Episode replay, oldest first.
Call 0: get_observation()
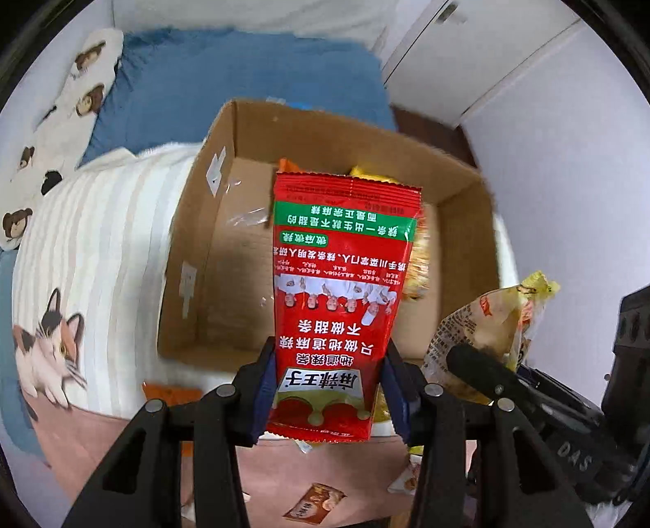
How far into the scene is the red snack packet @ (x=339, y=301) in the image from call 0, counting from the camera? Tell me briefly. Looks like 9.3 centimeters.
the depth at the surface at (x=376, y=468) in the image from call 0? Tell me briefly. About 27.9 centimeters.
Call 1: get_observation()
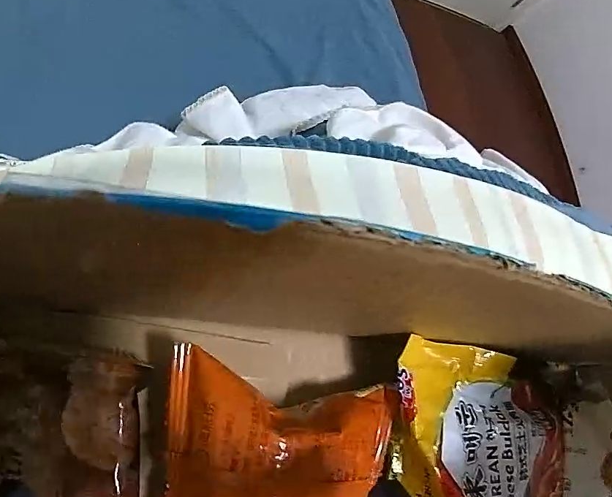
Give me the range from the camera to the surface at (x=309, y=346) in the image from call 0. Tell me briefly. Estimated at 9.7 centimeters.
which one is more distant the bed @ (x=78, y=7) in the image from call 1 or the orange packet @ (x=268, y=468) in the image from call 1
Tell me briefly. The bed, I'd say.
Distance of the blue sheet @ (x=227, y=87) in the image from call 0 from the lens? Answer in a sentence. The blue sheet @ (x=227, y=87) in the image from call 0 sits about 65.7 centimeters away.
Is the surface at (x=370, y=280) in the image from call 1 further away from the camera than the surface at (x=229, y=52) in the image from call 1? nope
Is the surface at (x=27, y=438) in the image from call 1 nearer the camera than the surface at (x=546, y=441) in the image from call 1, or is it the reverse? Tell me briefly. The surface at (x=27, y=438) in the image from call 1.
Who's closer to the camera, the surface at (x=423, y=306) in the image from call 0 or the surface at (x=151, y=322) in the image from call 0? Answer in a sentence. That would be the surface at (x=151, y=322) in the image from call 0.
